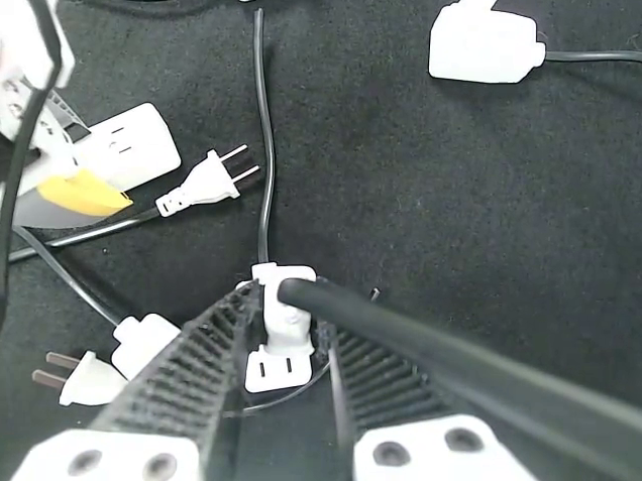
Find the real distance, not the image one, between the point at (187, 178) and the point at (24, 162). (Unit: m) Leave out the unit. 0.097
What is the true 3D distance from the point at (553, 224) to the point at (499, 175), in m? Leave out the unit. 0.036
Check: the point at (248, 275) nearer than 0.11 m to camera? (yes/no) no
